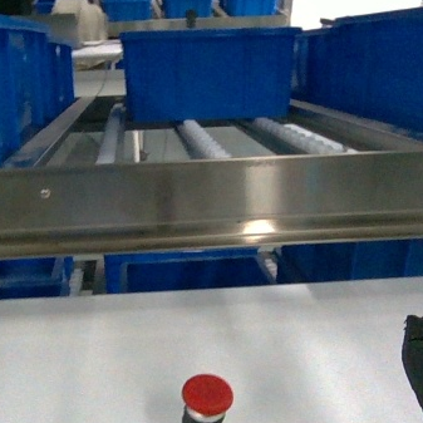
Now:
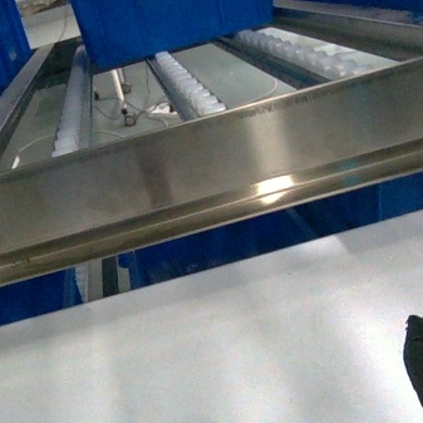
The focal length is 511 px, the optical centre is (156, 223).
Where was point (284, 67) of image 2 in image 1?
[288, 148]
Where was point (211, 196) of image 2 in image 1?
[213, 223]
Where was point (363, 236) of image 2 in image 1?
[329, 289]
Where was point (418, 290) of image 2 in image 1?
[364, 332]
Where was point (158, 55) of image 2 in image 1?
[187, 122]
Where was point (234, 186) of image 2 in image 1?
[229, 218]
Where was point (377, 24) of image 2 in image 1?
[367, 129]
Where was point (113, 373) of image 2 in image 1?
[105, 348]
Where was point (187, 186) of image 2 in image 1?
[196, 210]
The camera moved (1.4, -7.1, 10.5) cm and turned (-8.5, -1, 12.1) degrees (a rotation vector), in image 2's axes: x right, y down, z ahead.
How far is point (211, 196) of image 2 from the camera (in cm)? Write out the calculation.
Match in image 1: (213, 223)
Lens distortion: small
With the camera's turn undone = (213, 223) rotated by (8.5, 1, -12.1) degrees = (213, 134)
Parallax in y = 134 - 196 = -62 px
Pixels from centre = 134 - 223 = -89 px
Depth = (focal length * move down - pixels from centre * move ahead) / parallax = (511 * (-7.1) - (-89) * 10.5) / (-62) = (-3628.1 - (-934.5)) / (-62) = -2693.6 / (-62) = 43.4 cm
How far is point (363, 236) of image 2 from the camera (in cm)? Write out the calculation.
Match in image 1: (329, 289)
Lens distortion: small
With the camera's turn undone = (329, 289) rotated by (8.5, 1, -12.1) degrees = (341, 175)
Parallax in y = 175 - 236 = -61 px
Pixels from centre = 175 - 223 = -48 px
Depth = (focal length * move down - pixels from centre * move ahead) / parallax = (511 * (-7.1) - (-48) * 10.5) / (-61) = (-3628.1 - (-504)) / (-61) = -3124.1 / (-61) = 51.2 cm
